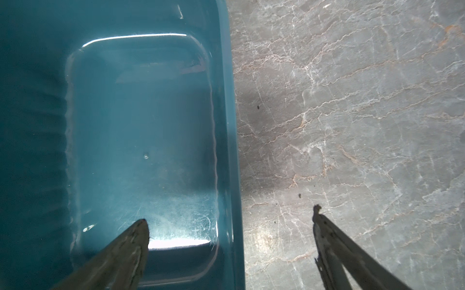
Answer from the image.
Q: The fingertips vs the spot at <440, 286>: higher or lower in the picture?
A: higher
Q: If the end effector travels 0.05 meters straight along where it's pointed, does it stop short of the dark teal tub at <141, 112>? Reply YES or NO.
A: YES
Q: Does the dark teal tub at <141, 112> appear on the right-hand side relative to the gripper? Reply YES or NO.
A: NO
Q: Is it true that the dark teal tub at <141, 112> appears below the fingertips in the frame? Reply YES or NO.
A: NO
